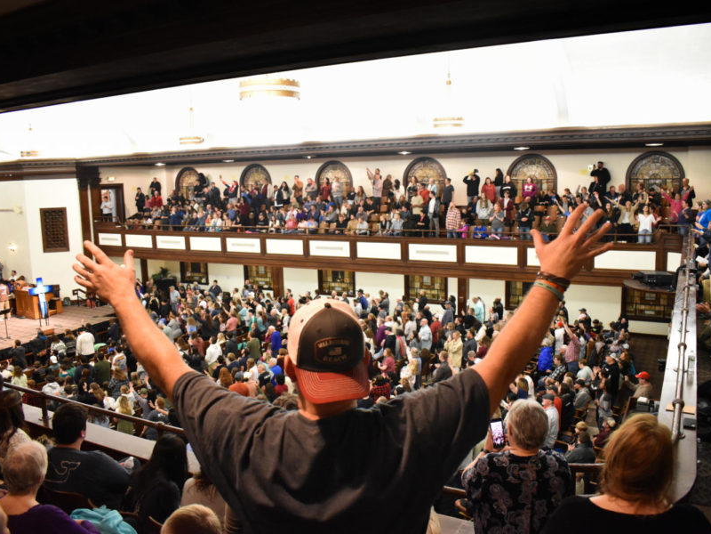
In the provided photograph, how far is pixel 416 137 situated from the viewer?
53.6 feet

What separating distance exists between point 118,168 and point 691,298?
890 inches

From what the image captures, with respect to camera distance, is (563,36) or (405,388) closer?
(563,36)

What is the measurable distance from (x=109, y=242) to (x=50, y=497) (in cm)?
2040

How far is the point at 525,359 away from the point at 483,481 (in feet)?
4.29

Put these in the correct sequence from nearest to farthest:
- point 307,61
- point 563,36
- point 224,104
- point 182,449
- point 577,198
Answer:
point 563,36
point 307,61
point 182,449
point 577,198
point 224,104

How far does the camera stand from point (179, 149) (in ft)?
69.4

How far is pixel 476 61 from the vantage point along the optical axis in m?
14.5

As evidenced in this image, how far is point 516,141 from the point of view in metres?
15.1

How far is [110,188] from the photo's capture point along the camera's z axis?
23.7 meters

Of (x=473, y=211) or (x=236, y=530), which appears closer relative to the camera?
(x=236, y=530)

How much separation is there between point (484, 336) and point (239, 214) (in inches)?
457

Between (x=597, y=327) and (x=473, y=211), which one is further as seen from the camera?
(x=473, y=211)

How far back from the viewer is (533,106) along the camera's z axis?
1509 centimetres

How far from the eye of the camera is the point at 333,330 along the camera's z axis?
1251 millimetres

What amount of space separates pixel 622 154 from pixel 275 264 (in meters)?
10.9

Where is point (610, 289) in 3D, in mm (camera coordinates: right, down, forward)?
(7020, 626, 15578)

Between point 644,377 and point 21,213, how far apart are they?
70.5ft

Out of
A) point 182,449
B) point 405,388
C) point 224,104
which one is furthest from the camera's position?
point 224,104

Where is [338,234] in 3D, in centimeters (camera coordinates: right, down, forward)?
(-53, -100, 1764)

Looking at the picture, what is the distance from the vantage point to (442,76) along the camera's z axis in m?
15.4

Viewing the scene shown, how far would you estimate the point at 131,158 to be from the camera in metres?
21.7

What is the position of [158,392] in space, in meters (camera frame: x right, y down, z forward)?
(-3.31, 2.10, 9.66)
